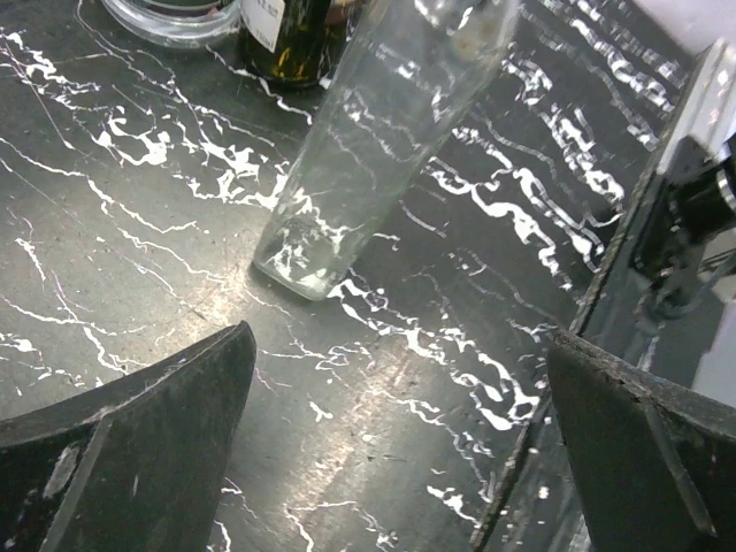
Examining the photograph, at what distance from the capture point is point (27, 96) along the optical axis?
12.35 inches

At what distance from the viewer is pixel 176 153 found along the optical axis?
33.3 cm

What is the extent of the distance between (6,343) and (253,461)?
0.144 m

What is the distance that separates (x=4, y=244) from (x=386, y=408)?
0.787 feet

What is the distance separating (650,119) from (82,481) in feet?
1.935

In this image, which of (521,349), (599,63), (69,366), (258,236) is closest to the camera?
(69,366)

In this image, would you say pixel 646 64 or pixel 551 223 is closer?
pixel 551 223

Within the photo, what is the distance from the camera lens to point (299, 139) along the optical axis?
1.198ft

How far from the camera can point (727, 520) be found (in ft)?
0.208

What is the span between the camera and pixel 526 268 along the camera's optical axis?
397 mm

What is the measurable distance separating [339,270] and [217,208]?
9.0 cm

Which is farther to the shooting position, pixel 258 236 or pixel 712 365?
pixel 712 365

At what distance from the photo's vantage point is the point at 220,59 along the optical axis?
1.193 ft

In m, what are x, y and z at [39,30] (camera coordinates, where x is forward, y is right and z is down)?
(0.328, -0.206, -0.155)

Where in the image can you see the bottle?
(369,161)

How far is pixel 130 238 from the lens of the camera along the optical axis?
0.308 metres

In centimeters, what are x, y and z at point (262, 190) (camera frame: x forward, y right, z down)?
(34.4, -7.0, -5.8)

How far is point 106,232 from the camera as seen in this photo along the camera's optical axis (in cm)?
30.5
